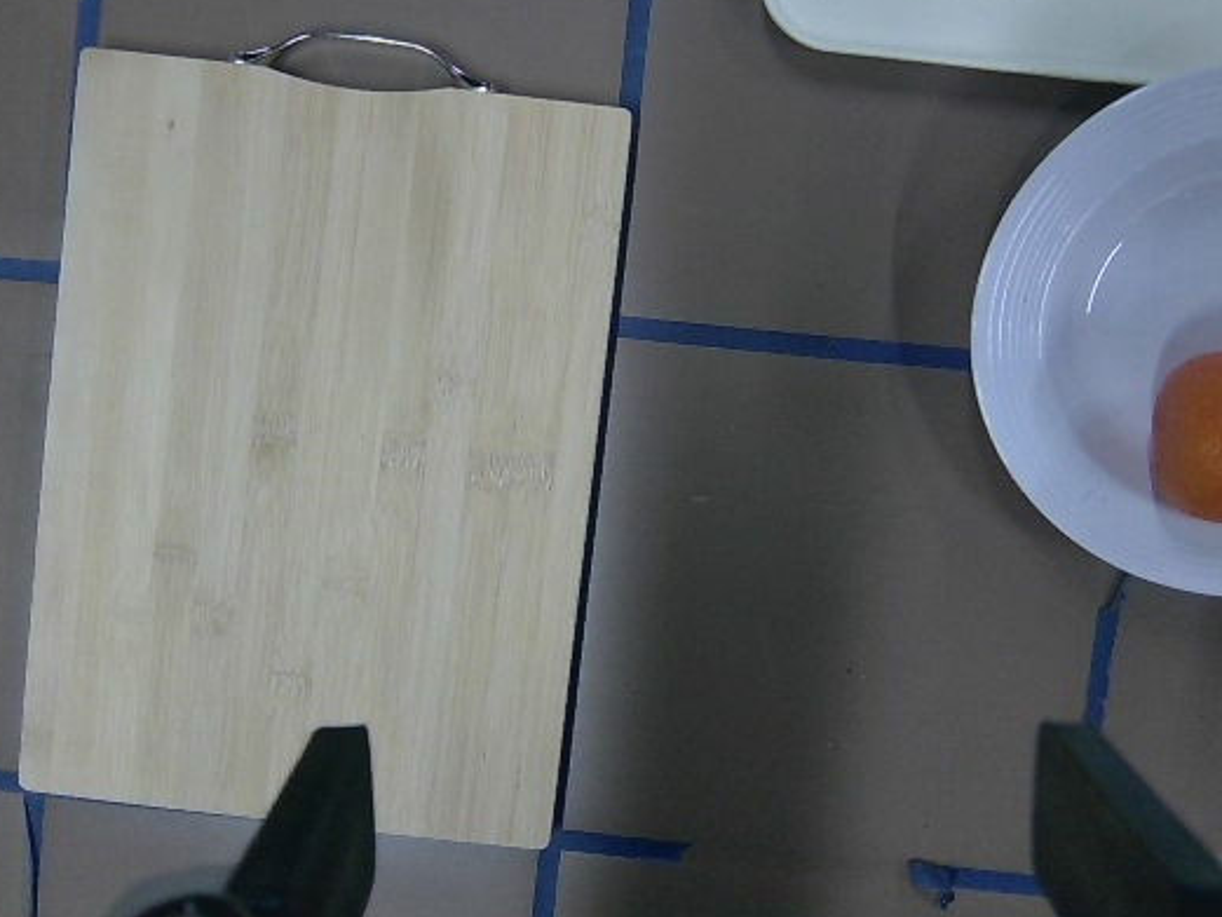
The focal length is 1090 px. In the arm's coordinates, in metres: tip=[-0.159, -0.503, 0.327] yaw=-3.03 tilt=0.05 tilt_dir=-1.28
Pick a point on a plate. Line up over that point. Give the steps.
Plate: pixel (1183, 228)
Spot straight below the gripper: (644, 449)
Error right in the picture ≈ 0.237 m
Error up in the picture ≈ 0.096 m
Picture right, in the arm's axes = (cos(yaw), sin(yaw)) = (cos(-3.03), sin(-3.03)) = (-0.994, -0.111)
Picture up, in the arm's axes = (-sin(yaw), cos(yaw)) = (0.111, -0.994)
Move = error right · picture right + error up · picture up = 0.237 · (-0.994, -0.111) + 0.096 · (0.111, -0.994) = (-0.225, -0.122) m
Target = tip + move = (-0.159, -0.503) + (-0.225, -0.122) = (-0.384, -0.625) m
Length of the move = √((-0.225)² + (-0.122)²) = 0.256 m
Lined up before moving (within 0.02 m)? 0.256 ≥ 0.02, so no
